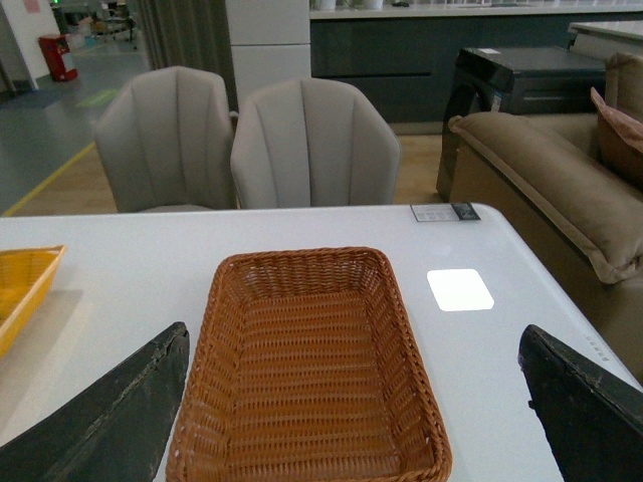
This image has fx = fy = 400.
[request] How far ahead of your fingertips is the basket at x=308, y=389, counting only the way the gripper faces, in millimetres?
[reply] 239mm
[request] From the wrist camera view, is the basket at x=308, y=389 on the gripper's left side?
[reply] yes
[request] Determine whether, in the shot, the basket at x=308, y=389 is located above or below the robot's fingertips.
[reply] below
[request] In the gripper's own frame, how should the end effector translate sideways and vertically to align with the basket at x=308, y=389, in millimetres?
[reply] 23mm left, 304mm down
